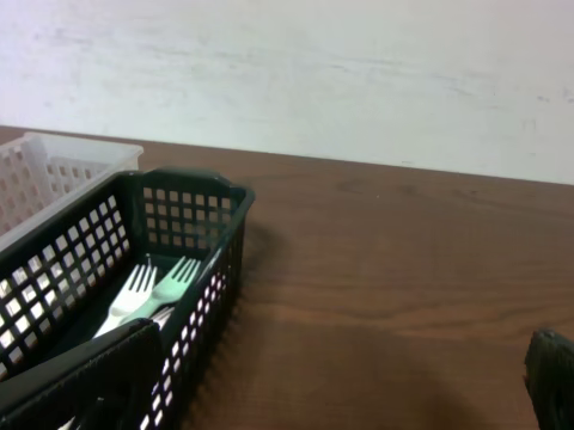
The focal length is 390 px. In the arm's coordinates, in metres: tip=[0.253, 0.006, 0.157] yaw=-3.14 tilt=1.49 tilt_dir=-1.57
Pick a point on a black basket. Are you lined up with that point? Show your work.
Black basket: pixel (189, 215)
Going straight down, the gripper lands: below the picture
Error right in the picture ~ -0.137 m
Error up in the picture ~ 0.243 m
Picture right, in the arm's axes = (cos(yaw), sin(yaw)) = (cos(-3.14), sin(-3.14)) = (-1.000, -0.002)
Picture up, in the arm's axes = (-sin(yaw), cos(yaw)) = (0.002, -1.000)
Move = error right * picture right + error up * picture up = -0.137 * (-1.000, -0.002) + 0.243 * (0.002, -1.000) = (0.137, -0.243) m
Goal = tip + move = (0.253, 0.006) + (0.137, -0.243) = (0.390, -0.237) m
Distance to move = sqrt(0.137**2 + (-0.243)**2) = 0.279 m
Lined up (within 0.02 m)? 0.279 >= 0.02, so no
